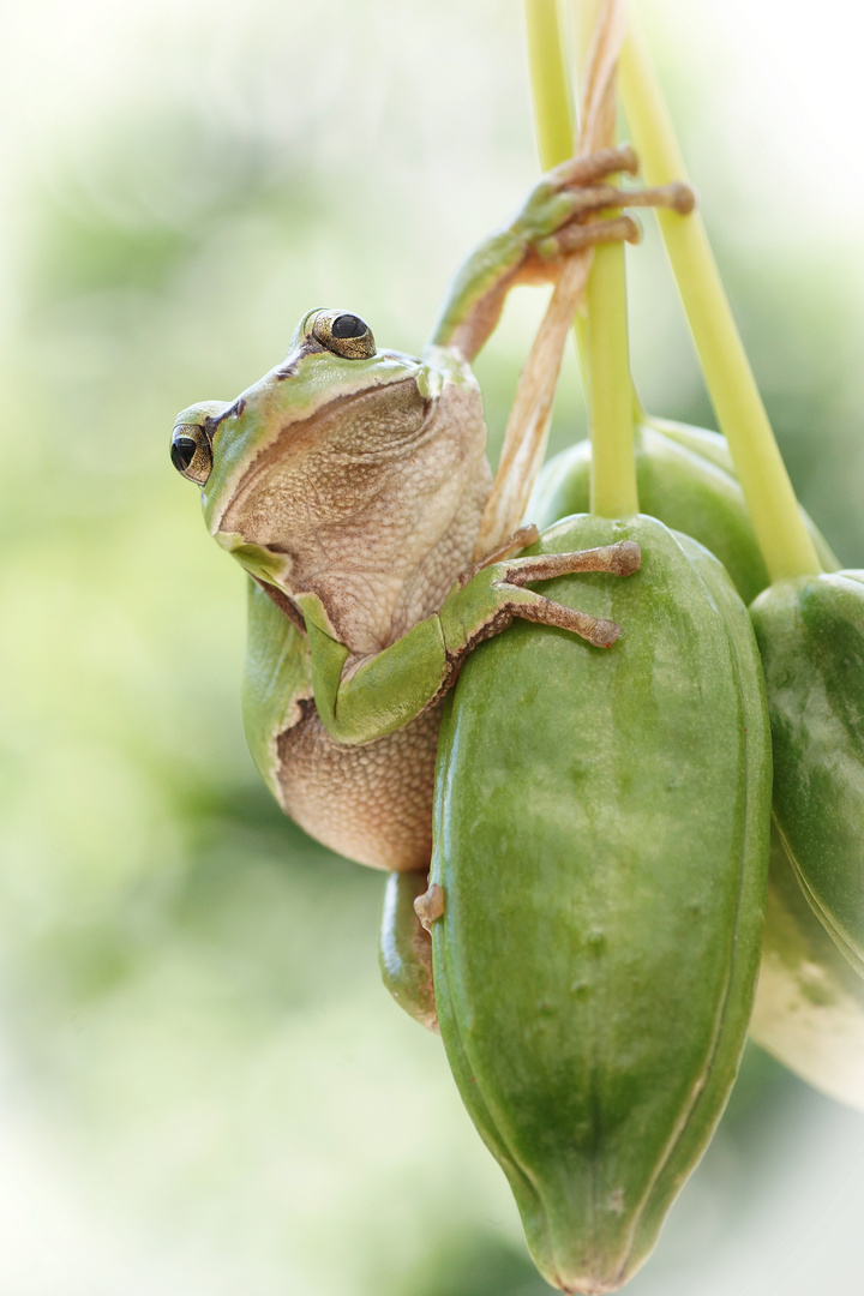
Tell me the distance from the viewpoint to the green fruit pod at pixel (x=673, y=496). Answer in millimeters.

121

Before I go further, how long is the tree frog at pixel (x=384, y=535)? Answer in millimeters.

54

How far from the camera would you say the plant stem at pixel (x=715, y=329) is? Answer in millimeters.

114

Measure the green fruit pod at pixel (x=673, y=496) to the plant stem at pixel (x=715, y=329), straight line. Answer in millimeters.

14

